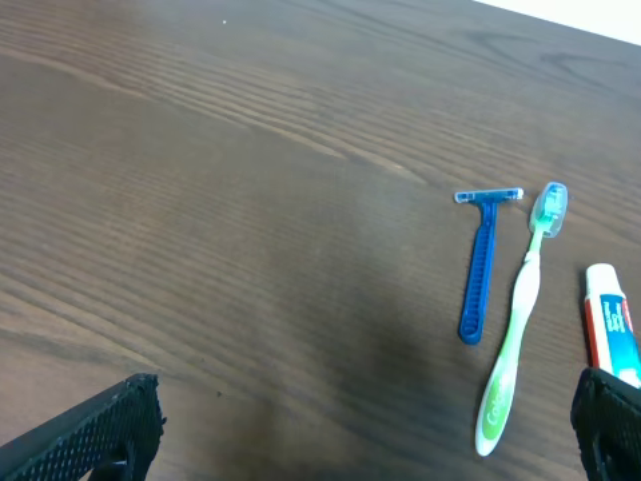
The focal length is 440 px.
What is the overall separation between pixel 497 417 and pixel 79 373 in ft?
0.646

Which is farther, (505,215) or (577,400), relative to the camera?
(505,215)

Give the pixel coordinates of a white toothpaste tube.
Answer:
[612, 334]

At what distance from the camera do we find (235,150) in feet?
1.021

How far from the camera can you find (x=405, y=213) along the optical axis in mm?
285

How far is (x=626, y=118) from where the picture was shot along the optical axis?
1.239 feet

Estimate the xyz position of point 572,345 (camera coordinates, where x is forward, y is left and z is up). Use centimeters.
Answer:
(23.2, -14.2, -5.9)

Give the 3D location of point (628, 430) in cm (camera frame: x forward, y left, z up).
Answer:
(6.8, -5.2, -3.2)

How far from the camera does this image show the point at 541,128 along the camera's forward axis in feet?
1.171

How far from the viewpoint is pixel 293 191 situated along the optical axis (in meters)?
0.291

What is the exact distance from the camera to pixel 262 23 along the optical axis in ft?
1.401

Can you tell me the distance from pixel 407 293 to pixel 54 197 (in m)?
0.220

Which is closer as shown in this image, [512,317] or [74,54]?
[512,317]

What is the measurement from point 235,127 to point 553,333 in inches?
10.03

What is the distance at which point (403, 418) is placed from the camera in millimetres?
203

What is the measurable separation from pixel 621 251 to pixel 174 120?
329 millimetres

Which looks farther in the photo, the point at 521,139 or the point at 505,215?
the point at 521,139

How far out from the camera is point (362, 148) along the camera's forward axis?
1.057ft

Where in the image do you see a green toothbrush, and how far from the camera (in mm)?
(518, 326), 232 mm

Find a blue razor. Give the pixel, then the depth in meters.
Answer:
[478,267], 0.255 meters
